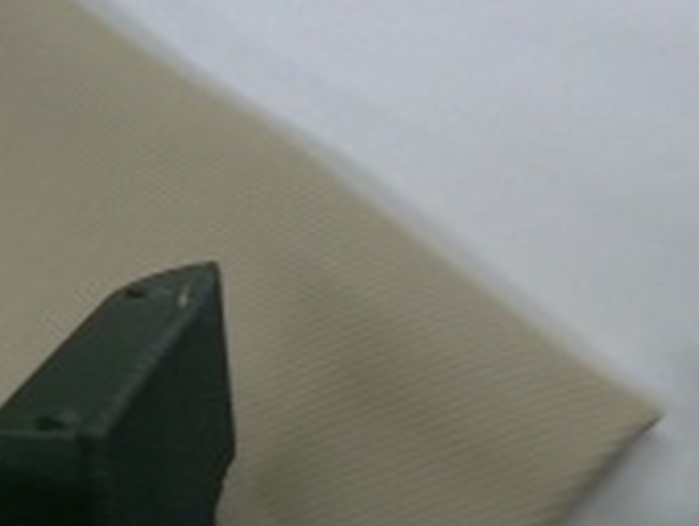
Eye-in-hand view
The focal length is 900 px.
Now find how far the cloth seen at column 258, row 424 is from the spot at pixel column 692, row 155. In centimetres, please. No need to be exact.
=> 9 cm
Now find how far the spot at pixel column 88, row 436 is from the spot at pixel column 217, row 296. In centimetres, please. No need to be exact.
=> 3 cm
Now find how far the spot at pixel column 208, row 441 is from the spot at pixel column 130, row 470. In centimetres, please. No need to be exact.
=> 2 cm
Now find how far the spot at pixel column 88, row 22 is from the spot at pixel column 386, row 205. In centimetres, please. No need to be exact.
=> 8 cm
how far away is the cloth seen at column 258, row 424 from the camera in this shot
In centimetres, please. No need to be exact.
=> 14 cm
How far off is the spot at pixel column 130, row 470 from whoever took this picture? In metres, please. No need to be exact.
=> 0.08 m
